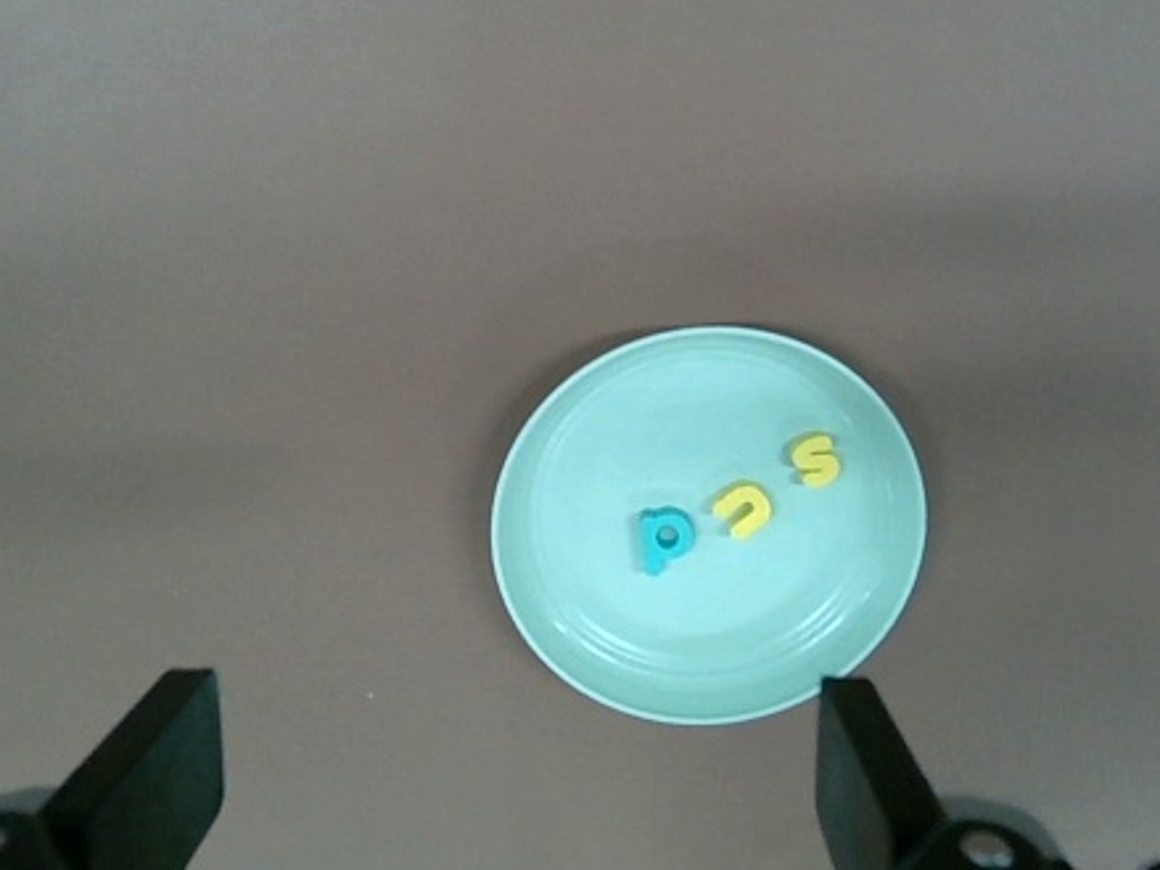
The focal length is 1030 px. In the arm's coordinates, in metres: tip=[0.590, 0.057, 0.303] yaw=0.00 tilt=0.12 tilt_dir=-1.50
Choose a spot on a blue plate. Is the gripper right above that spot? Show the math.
Blue plate: at (727, 638)
Going straight down, the gripper lands at: (558, 304)
Offset right in the picture ≈ 0.080 m
Offset up in the picture ≈ -0.168 m
Picture right, in the arm's axes = (cos(yaw), sin(yaw)) = (cos(0.00), sin(0.00)) = (1.000, 0.000)
Picture up, in the arm's axes = (-sin(yaw), cos(yaw)) = (0.000, 1.000)
Move = offset right * picture right + offset up * picture up = 0.080 * (1.000, 0.000) + (-0.168) * (0.000, 1.000) = (0.080, -0.168) m
Target = tip + move = (0.590, 0.057) + (0.080, -0.168) = (0.670, -0.111) m
Length of the move = sqrt(0.080^2 + (-0.168)^2) = 0.186 m
Lined up (within 0.02 m)? 0.186 >= 0.02, so no
